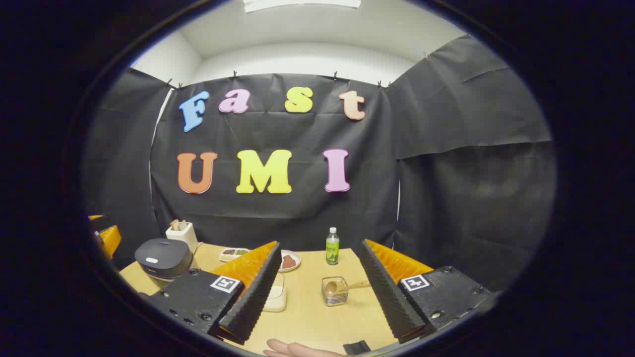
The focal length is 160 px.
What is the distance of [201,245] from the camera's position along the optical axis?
707mm

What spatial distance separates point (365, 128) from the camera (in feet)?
3.474

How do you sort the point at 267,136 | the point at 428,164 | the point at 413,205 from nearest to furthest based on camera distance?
the point at 428,164
the point at 413,205
the point at 267,136

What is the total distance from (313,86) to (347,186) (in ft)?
3.126

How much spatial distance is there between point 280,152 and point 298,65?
1.005 metres

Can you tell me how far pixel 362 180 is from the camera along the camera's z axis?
3.433 feet

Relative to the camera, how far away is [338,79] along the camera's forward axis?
1121 millimetres

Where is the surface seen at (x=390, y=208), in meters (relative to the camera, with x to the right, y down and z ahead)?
(0.514, 0.210, 1.024)

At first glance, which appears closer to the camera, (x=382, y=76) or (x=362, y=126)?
(x=362, y=126)

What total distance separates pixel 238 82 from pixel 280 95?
0.414m

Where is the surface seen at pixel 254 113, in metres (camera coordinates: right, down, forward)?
(-0.447, -0.560, 0.974)

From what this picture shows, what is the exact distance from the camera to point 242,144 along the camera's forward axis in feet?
3.136

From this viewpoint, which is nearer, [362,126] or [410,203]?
[410,203]

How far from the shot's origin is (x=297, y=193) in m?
0.998

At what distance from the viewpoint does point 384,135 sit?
3.521 feet

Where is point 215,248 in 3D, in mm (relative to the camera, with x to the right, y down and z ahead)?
(-598, 443, 715)

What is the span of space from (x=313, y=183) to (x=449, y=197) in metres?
0.821

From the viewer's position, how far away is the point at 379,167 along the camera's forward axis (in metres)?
1.048

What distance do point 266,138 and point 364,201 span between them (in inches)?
32.30

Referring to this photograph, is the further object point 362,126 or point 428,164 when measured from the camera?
point 362,126

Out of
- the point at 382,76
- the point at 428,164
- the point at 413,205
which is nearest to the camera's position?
the point at 428,164

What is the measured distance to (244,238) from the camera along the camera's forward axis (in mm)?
907

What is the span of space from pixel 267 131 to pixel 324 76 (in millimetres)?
782
